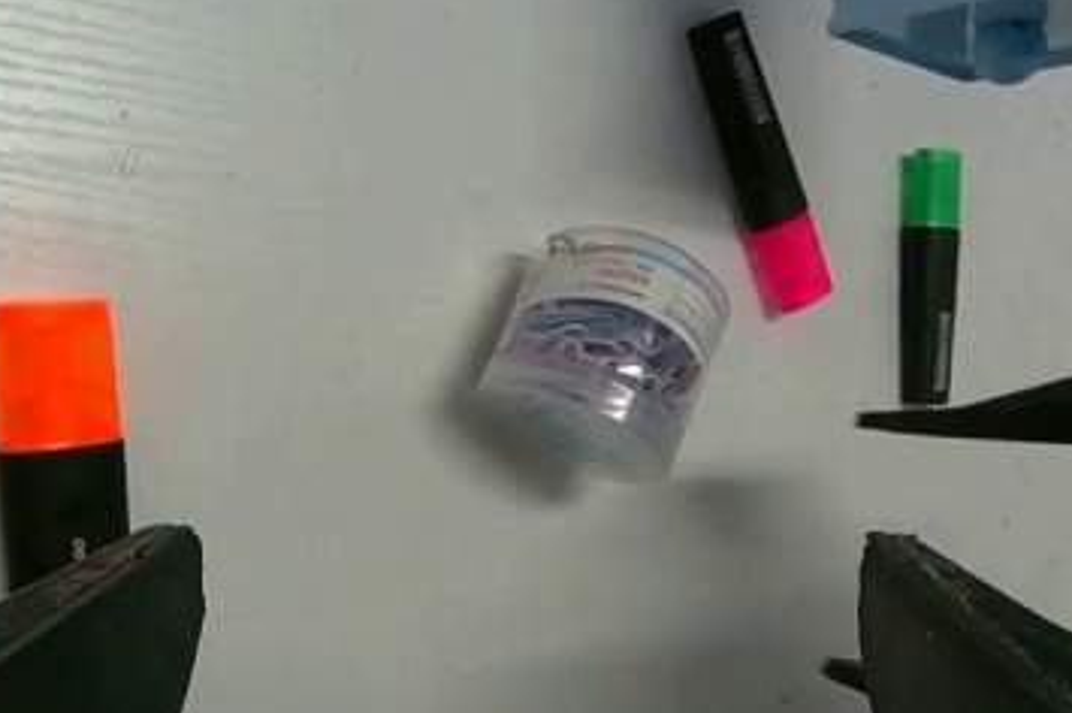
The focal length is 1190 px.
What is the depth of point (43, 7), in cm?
26.5
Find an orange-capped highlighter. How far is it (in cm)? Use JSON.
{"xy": [49, 351], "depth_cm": 25.4}
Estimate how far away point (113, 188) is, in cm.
27.7
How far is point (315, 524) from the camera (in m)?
0.314
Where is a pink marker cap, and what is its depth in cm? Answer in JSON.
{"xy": [786, 255], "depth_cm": 42.1}
